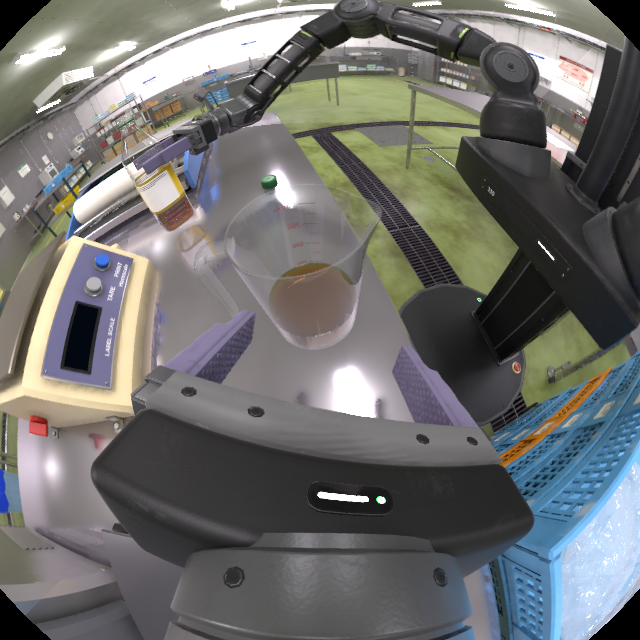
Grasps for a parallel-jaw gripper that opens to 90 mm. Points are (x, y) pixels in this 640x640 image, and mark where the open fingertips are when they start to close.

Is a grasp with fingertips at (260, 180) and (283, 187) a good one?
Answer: Yes

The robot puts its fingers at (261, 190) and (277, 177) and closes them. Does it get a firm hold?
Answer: Yes

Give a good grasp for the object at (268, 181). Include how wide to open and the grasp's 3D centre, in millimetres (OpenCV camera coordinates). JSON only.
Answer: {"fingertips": [[256, 188], [282, 180]], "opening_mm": 57, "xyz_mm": [-108, -290, 478]}

